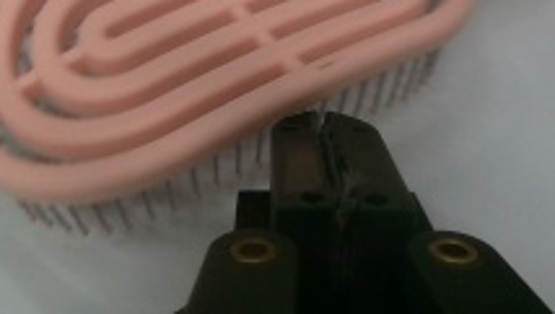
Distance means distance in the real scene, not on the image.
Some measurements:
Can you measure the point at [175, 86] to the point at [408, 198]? 4.0 cm
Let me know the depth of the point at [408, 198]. 7.7 cm
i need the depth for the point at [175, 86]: 8.9 cm
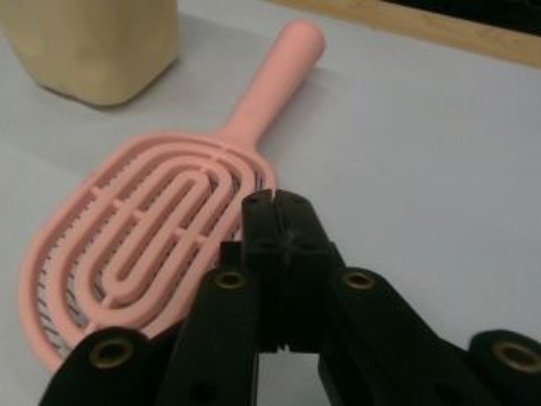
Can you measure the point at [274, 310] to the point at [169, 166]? 9.5 cm
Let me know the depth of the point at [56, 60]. 19.1 cm
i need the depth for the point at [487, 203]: 19.9 cm
